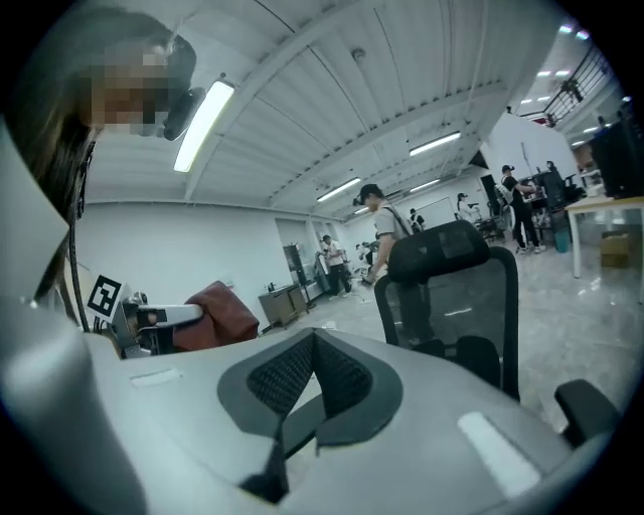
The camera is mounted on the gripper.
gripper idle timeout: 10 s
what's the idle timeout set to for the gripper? The gripper idle timeout is set to 10 s.
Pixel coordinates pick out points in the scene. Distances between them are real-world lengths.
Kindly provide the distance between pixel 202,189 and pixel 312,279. approximately 3.67 metres
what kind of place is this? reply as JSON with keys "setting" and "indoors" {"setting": "large workshop or lab space", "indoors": true}
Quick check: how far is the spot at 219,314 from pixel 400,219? approximately 1.28 metres
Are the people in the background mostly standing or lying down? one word Standing
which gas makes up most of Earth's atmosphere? nitrogen
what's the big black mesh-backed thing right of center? an office chair
